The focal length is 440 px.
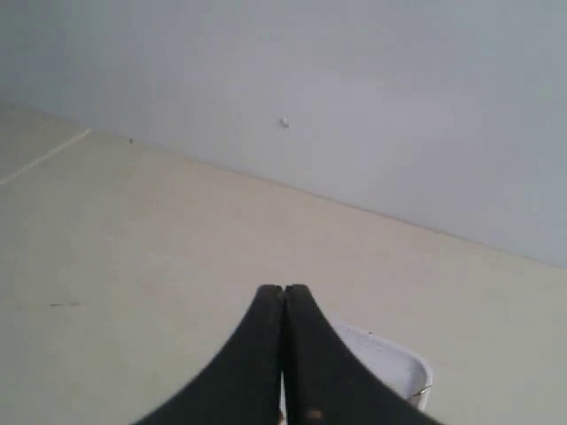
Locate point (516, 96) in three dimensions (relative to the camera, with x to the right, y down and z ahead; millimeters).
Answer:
(252, -107, 473)

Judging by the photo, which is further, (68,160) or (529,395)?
(68,160)

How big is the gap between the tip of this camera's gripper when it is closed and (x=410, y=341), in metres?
0.434

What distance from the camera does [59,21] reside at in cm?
84.9

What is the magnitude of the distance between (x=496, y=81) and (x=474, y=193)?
0.153 m

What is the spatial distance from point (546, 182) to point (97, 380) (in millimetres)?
561

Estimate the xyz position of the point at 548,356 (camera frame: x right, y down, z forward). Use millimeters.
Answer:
(287, 174, 475)

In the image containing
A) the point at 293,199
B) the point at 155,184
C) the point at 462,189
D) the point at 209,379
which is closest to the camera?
the point at 209,379

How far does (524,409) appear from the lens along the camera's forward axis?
43.3cm

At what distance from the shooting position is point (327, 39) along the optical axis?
0.561m

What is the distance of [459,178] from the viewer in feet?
1.863

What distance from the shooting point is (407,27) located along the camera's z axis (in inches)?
19.59

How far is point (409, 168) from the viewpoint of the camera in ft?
1.972

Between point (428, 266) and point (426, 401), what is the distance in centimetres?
19.1

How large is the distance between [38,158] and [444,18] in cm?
80.9

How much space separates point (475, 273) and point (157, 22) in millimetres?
608

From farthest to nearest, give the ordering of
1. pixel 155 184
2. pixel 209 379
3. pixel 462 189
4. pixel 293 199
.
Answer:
1. pixel 155 184
2. pixel 293 199
3. pixel 462 189
4. pixel 209 379

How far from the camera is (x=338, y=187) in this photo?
69.3 cm

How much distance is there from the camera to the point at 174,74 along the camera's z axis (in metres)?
0.756

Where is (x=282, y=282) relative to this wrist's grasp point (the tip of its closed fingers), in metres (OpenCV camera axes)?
(0.000, 0.086, 0.473)

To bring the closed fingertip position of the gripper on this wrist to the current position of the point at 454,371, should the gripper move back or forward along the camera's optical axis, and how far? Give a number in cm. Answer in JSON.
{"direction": "forward", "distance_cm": 35.1}

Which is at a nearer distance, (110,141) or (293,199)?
(293,199)

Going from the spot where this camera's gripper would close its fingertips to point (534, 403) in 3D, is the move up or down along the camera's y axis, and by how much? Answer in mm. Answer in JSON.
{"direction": "down", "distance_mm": 175}

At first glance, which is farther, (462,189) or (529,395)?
(462,189)

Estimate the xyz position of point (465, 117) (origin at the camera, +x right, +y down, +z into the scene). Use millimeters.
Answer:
(215, -92, 516)

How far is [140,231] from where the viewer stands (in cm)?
70.0

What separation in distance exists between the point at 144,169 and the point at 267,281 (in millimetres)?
383
